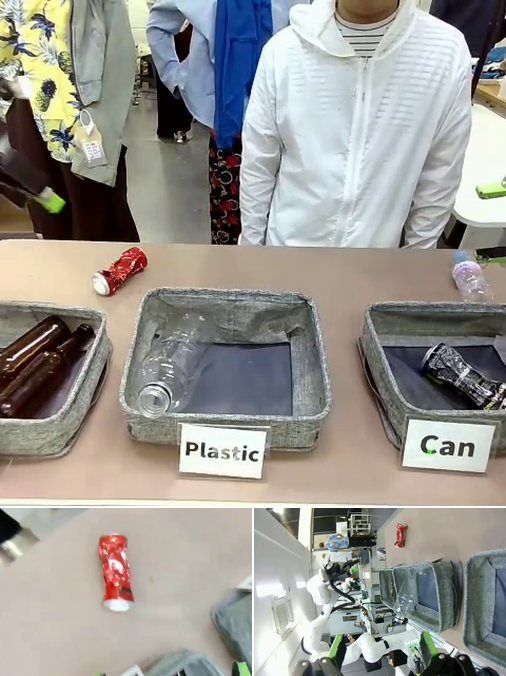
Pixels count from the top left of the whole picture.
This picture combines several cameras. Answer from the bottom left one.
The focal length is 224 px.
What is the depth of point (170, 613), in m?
0.401
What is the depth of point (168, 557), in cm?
41.3
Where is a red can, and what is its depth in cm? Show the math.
Position in the image: (116, 572)
Edge pixels: (112, 535), (119, 611)
Size in pixels = √((119 - 112)² + (611 - 535)²) = 76 px
True size ≈ 12.7 cm
Depth = focal length × true size / size in pixels = 224 × 12.7 / 76 = 37.4 cm
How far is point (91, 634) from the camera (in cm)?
37.1
